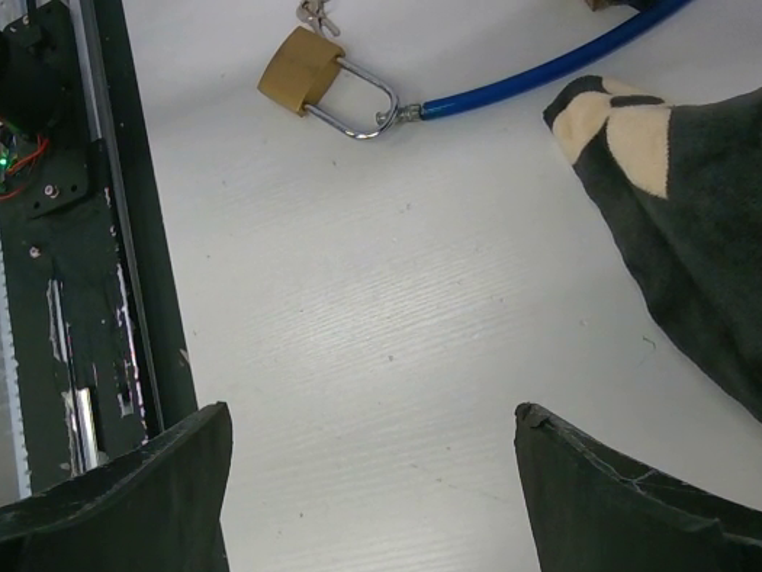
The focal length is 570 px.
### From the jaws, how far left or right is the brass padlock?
left by 1.9 inches

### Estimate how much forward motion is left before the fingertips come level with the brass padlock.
13.3 inches

